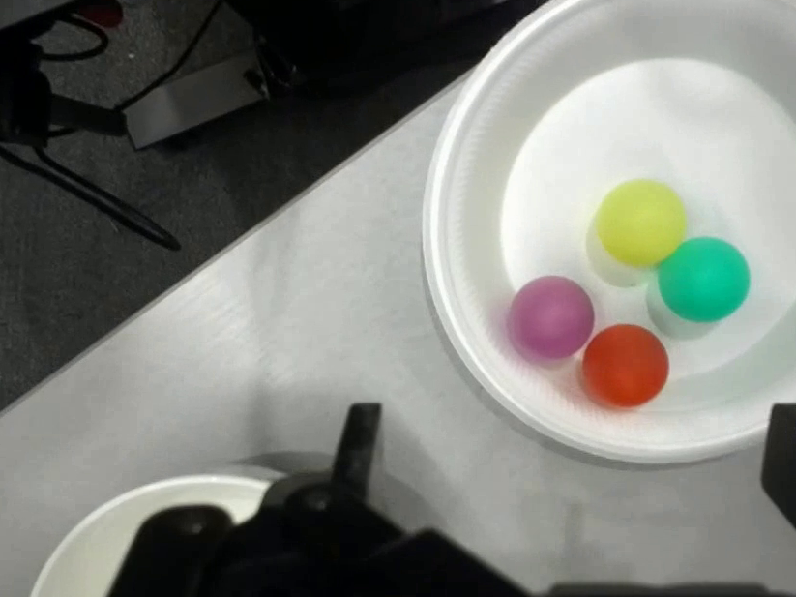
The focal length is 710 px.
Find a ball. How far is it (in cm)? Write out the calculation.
Position in the image: (705, 278)
Edges: (671, 312), (737, 250)
Apparent size = sqrt((737 - 671)^2 + (312 - 250)^2) = 91 px
Real size ≈ 3.9 cm
Distance = focal length * real size / apparent size = 710 * 3.9 / 91 = 30.4 cm
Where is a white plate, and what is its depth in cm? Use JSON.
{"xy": [736, 122], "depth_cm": 33.6}
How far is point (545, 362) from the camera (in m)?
0.356
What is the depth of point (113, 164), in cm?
110.7
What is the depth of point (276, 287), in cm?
35.7
